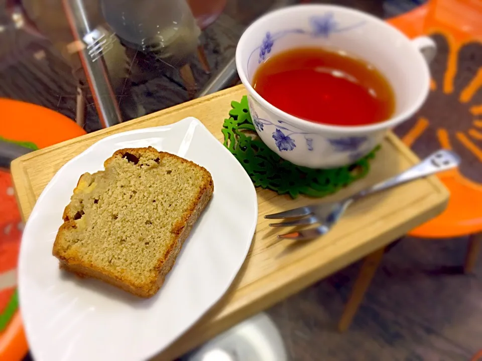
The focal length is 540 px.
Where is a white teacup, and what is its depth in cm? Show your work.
Pixel: (337, 37)
Edge pixels: (248, 92), (432, 58)
Apparent size = sqrt((432 - 248)^2 + (92 - 58)^2) = 187 px
True size ≈ 10.0 cm
Depth = focal length * true size / apparent size = 540 * 10.0 / 187 = 28.9 cm
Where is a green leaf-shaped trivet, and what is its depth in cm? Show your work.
Pixel: (280, 168)
Edge pixels: (222, 130), (342, 187)
Apparent size = sqrt((342 - 222)^2 + (187 - 130)^2) = 133 px
True size ≈ 7.5 cm
Depth = focal length * true size / apparent size = 540 * 7.5 / 133 = 30.5 cm
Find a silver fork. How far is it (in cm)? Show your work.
Pixel: (340, 206)
Edge pixels: (278, 235), (457, 155)
Apparent size = sqrt((457 - 278)^2 + (235 - 155)^2) = 196 px
True size ≈ 10.6 cm
Depth = focal length * true size / apparent size = 540 * 10.6 / 196 = 29.2 cm
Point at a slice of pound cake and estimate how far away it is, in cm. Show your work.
Pixel: (132, 219)
Edge pixels: (72, 272), (194, 163)
Apparent size = sqrt((194 - 72)^2 + (272 - 163)^2) = 164 px
True size ≈ 8.1 cm
Depth = focal length * true size / apparent size = 540 * 8.1 / 164 = 26.7 cm
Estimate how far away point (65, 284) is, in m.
0.252
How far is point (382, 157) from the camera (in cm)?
32.2
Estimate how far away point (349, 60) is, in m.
0.310
